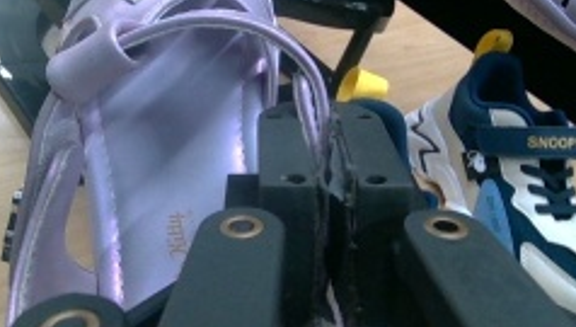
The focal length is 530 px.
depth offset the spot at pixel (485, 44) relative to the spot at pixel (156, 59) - 0.284 m
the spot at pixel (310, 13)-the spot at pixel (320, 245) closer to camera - the spot at pixel (320, 245)
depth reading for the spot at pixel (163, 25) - 0.118 m
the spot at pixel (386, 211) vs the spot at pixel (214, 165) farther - the spot at pixel (214, 165)
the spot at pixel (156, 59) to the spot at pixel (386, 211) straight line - 0.072 m
